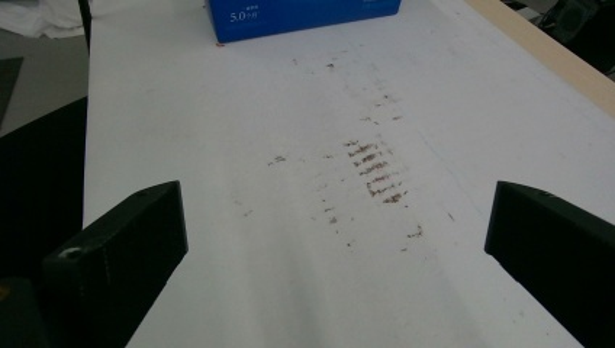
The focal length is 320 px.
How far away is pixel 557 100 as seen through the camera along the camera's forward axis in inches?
13.20

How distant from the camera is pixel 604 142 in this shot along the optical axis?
303 mm

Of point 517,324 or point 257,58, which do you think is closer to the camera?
point 517,324

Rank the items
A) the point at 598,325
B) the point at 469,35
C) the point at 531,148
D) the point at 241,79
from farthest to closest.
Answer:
the point at 469,35
the point at 241,79
the point at 531,148
the point at 598,325

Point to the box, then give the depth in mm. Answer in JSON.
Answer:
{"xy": [305, 15], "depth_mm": 384}

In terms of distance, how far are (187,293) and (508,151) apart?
30.0 cm

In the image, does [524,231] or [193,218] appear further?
[193,218]

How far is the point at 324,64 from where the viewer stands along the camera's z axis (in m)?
0.361

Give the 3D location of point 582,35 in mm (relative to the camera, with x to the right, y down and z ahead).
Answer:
(994, -499, 1132)

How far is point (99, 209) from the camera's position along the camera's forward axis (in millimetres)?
250

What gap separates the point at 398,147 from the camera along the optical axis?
293 mm

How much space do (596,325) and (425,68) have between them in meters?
0.341

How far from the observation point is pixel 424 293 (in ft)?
0.715

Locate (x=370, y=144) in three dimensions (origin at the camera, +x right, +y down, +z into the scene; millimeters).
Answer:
(59, -27, 295)

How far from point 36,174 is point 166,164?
0.752 feet

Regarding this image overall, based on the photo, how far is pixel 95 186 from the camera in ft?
0.860

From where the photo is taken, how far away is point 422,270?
22.7 cm

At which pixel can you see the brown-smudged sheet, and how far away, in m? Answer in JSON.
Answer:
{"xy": [290, 145], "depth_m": 0.292}

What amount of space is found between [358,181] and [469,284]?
0.112 m
